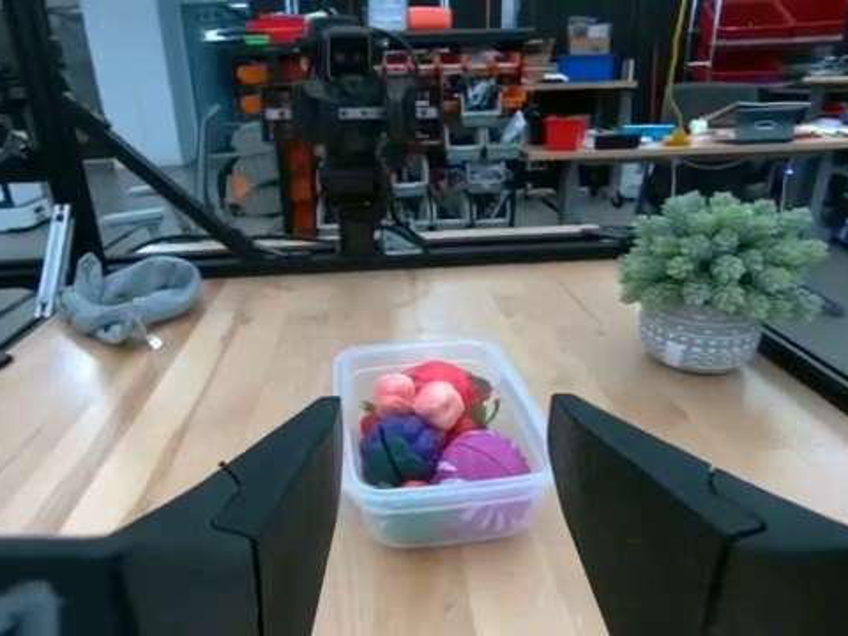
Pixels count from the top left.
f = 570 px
You're looking through the wrist camera. How would you move to aim straight at the magenta ball at (483, 456)? In centimetres, please.
4.2cm to the right; 13.1cm down.
What is the forward (approach-axis) distance from the jaw tips to the magenta ball at (483, 456)? In centimetres, please.
About 18.3cm.
